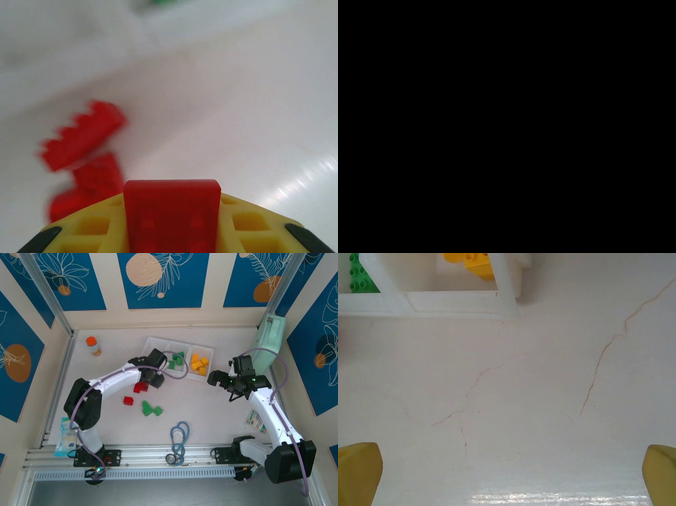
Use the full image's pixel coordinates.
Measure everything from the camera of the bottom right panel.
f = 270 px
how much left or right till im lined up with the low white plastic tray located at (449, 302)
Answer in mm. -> Maybe 55mm left.
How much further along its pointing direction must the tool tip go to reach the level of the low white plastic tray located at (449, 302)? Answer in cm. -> About 16.2cm along the axis.
